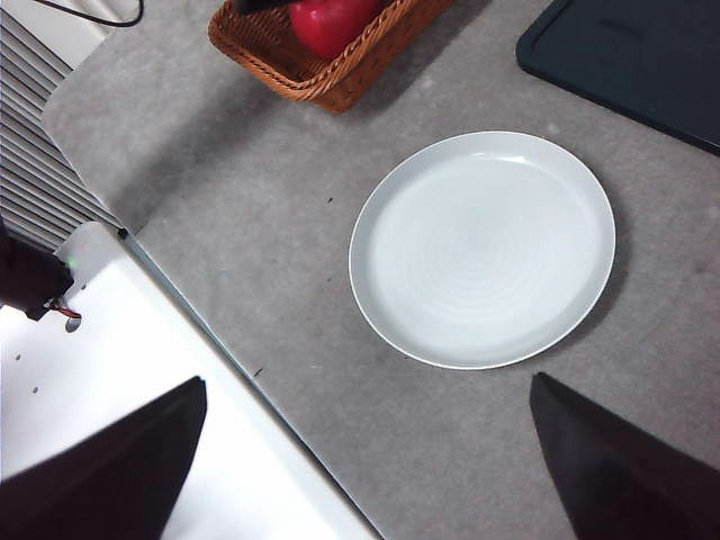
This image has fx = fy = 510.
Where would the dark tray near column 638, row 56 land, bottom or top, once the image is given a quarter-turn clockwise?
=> bottom
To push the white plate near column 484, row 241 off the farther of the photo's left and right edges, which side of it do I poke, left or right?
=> right
